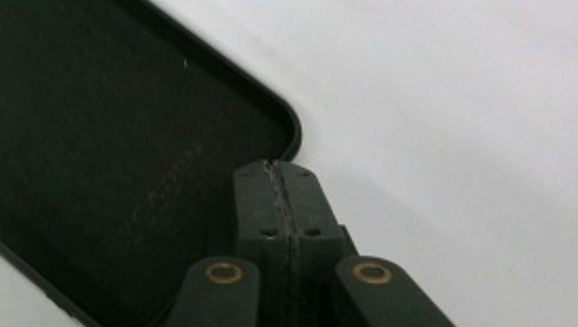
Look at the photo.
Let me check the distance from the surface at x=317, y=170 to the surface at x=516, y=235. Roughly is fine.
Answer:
Approximately 61 millimeters.
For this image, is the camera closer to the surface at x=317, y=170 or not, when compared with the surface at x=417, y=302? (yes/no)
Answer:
No.
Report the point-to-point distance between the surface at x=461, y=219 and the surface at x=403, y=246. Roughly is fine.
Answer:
Approximately 20 millimeters.
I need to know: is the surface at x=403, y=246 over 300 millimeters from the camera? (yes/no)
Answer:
No.
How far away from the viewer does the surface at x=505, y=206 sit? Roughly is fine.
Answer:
Approximately 142 millimeters.
